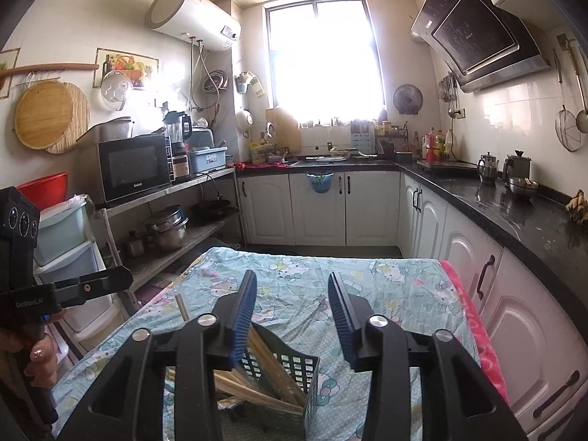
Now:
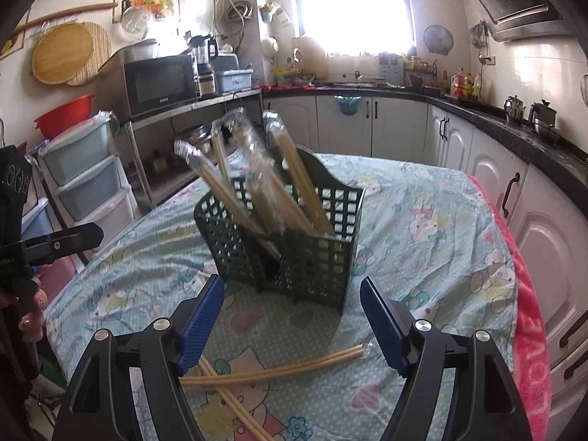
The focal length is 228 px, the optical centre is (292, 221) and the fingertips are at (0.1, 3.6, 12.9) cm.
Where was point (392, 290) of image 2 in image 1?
[353, 418]
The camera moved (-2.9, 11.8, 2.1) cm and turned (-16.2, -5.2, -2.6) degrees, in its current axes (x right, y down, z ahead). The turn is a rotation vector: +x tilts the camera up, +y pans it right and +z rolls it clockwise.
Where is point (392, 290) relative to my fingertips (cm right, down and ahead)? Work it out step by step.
In image 1: (353, 418)
Lens distortion: too large to triangulate
Depth ~ 25.1 cm
Right of the camera ~ 12.3 cm
Down from the camera ~ 8.5 cm
From the fingertips = (right, down, depth) - fingertips = (12.3, 8.5, 25.1) - (0.1, 3.6, 12.9) = (12.2, 4.9, 12.2) cm
Between the fingers? no
